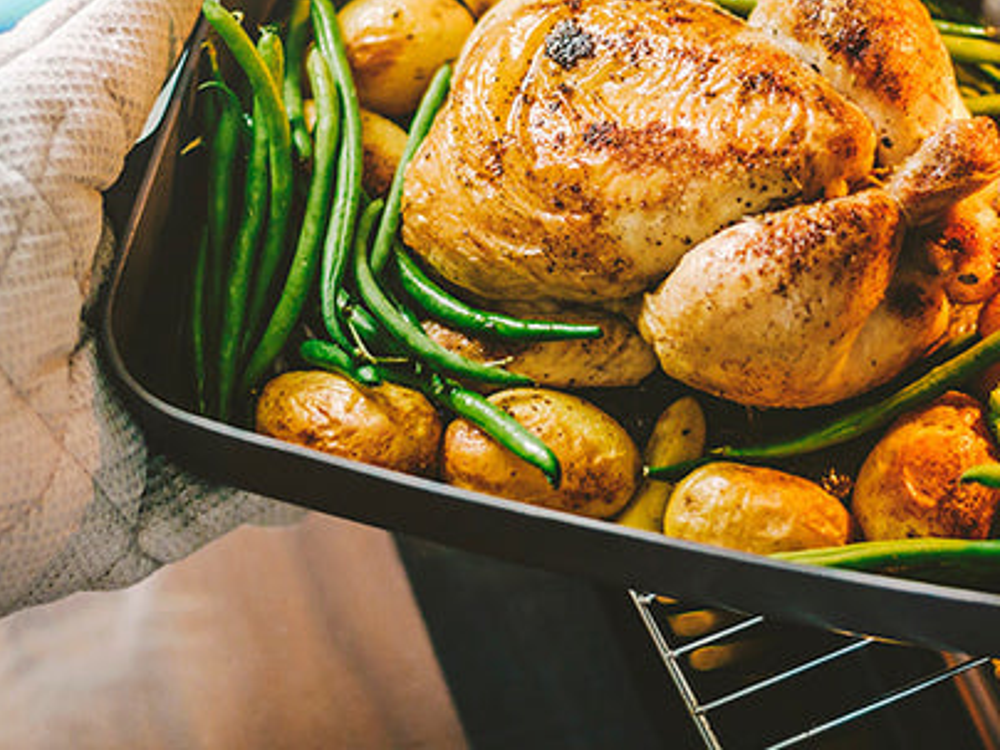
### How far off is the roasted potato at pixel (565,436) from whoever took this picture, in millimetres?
Around 513 millimetres.

